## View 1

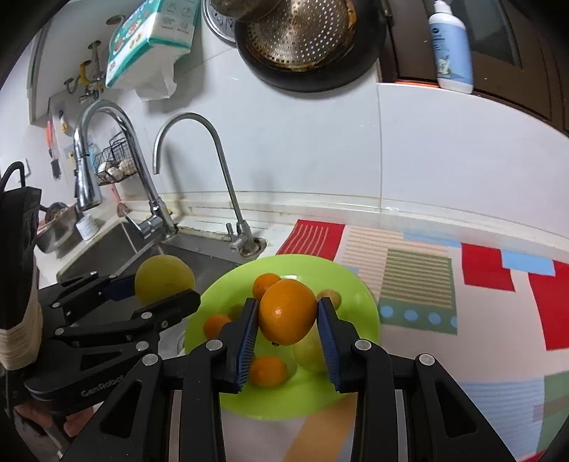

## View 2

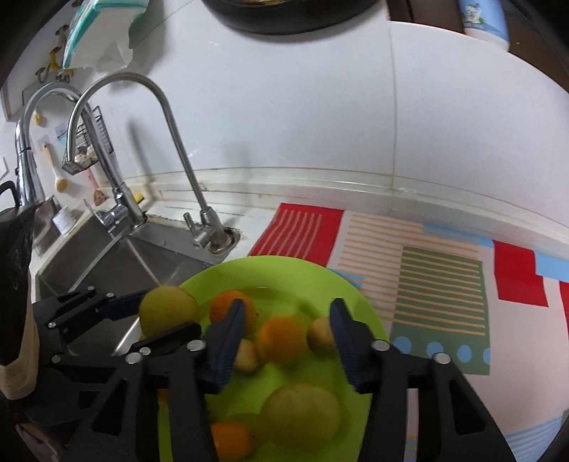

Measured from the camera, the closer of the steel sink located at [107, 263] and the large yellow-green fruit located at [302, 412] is the large yellow-green fruit.
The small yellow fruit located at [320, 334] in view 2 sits 148 mm from the camera.
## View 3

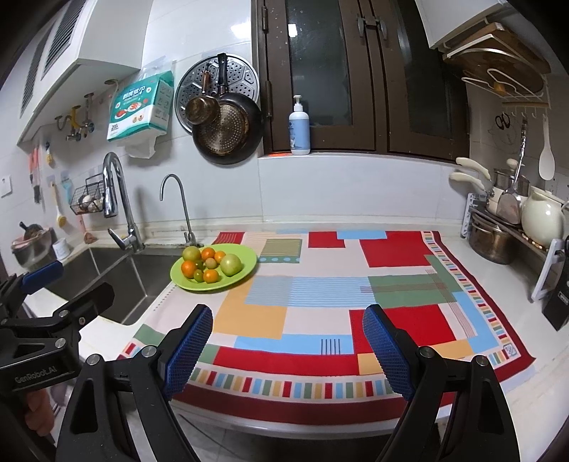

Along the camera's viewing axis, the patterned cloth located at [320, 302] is 407 mm out.
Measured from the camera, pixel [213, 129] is 555 mm away.
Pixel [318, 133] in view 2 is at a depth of 238 mm.
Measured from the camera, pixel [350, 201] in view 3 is 654 mm away.
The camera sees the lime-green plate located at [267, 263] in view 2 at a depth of 218 mm.
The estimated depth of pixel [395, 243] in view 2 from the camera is 229 mm.
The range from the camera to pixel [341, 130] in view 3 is 623 mm.
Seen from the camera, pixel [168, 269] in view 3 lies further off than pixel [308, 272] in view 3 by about 155 mm.
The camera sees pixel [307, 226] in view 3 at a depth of 690 mm.
